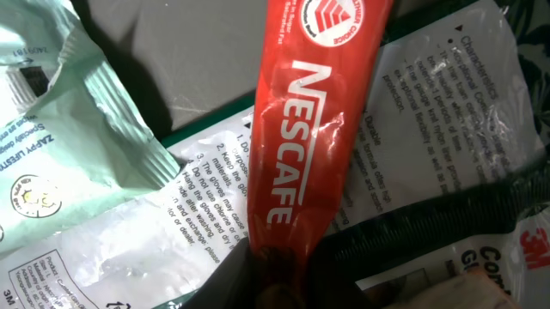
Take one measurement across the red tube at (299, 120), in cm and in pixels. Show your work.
Physical size ≈ 2.7 cm
Opposite edges: (256, 110), (355, 135)
Size in the image = √((355 − 256)² + (135 − 110)²) = 102 px
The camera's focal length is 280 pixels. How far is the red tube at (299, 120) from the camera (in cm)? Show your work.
Depth = focal length × physical size ÷ size in the image = 280 × 2.7 ÷ 102 = 7.4 cm
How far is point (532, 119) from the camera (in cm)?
8.6
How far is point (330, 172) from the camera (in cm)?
7.6
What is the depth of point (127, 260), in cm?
9.6
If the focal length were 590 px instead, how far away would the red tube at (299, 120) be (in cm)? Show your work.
Depth = focal length × physical size ÷ size in the image = 590 × 2.7 ÷ 102 = 15.6 cm
